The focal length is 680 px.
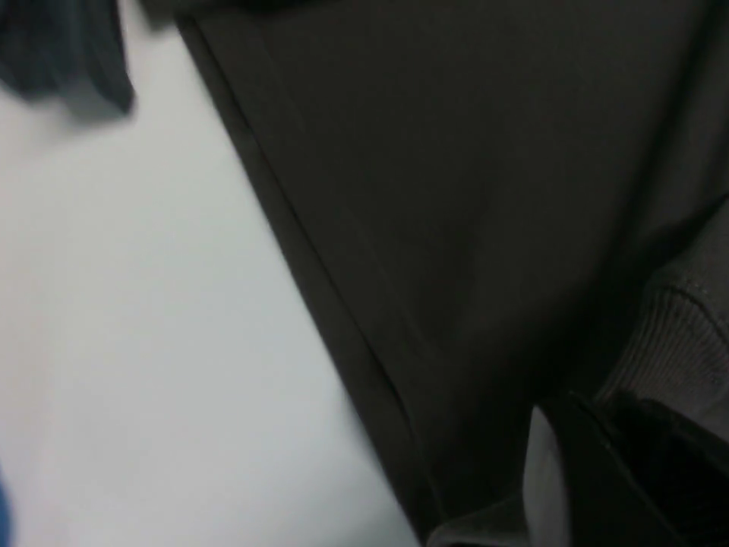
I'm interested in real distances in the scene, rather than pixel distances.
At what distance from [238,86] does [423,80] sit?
0.262ft

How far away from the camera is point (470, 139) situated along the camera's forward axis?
11.78 inches

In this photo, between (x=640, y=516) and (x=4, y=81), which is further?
(x=4, y=81)

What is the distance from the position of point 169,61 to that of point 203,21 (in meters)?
0.022

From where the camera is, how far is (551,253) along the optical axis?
296 mm

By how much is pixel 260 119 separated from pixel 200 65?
0.036 m

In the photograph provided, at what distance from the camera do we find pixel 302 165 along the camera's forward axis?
0.296m

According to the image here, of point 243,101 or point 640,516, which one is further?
point 243,101

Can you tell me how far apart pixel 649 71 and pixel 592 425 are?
9.46 inches

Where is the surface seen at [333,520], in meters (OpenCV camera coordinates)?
(-0.013, 0.103, 0.284)

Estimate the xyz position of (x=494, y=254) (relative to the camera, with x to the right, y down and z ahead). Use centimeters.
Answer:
(5.6, -0.8, 29.6)

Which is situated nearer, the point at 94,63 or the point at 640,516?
the point at 640,516

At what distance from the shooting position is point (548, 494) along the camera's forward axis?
105 mm

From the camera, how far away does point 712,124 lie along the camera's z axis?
30.2 centimetres

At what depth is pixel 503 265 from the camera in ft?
0.969

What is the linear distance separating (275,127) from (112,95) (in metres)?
0.067

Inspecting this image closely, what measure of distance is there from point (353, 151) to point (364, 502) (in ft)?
0.488

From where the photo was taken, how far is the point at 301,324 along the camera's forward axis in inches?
11.46

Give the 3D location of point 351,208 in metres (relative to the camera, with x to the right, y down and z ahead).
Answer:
(-0.005, -0.028, 0.295)

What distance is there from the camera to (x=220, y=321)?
29.0 cm

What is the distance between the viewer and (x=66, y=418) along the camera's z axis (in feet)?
0.934
